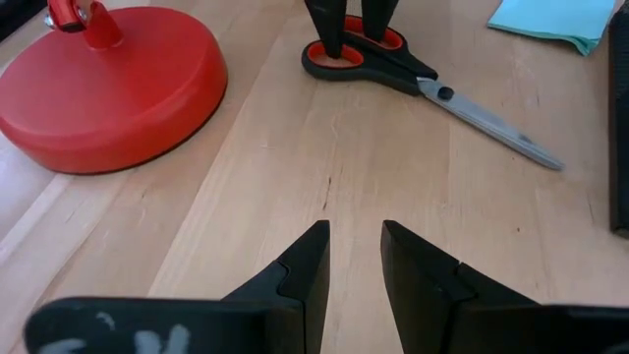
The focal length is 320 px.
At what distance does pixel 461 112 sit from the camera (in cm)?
20.6

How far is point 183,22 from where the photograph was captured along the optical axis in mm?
234

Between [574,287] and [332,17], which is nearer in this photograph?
[574,287]

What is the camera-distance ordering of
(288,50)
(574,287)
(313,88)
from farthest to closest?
(288,50), (313,88), (574,287)

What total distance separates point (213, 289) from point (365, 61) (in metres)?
0.180

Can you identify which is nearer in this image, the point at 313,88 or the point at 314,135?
the point at 314,135

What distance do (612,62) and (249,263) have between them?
0.928 ft

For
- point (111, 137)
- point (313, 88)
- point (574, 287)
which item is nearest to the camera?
point (574, 287)

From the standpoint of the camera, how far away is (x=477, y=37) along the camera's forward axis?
25.5cm

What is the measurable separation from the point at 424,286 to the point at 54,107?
0.742ft

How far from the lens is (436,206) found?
174 millimetres

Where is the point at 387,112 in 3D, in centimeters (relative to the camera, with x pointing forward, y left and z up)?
(21.4, -4.7, 4.6)

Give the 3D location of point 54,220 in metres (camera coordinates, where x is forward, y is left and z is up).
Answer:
(0.178, 0.148, -0.023)

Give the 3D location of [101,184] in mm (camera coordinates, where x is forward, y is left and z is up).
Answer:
(190, 130, -2)

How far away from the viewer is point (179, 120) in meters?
0.195

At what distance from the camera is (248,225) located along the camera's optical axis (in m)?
0.172

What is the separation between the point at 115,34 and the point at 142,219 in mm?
136

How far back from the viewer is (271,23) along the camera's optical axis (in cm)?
27.8

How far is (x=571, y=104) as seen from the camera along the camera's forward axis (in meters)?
0.211

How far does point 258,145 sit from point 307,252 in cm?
13.4

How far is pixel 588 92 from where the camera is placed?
21.7 centimetres

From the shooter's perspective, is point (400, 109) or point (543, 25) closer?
point (400, 109)

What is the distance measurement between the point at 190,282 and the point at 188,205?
1.77 inches
